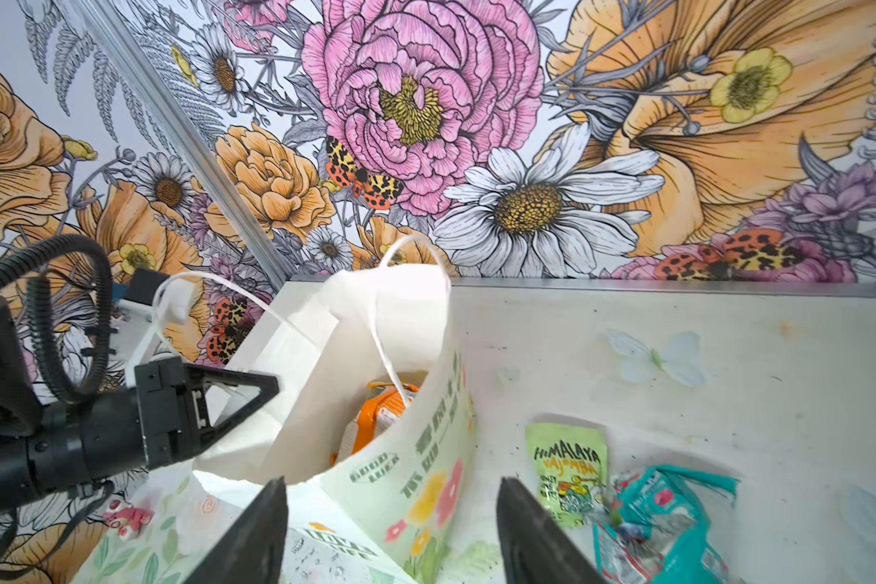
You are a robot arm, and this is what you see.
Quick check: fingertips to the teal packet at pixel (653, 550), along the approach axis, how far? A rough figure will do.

109 mm

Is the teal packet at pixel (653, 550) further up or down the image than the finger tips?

down

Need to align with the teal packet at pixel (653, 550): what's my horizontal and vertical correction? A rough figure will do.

229 mm to the right; 222 mm down

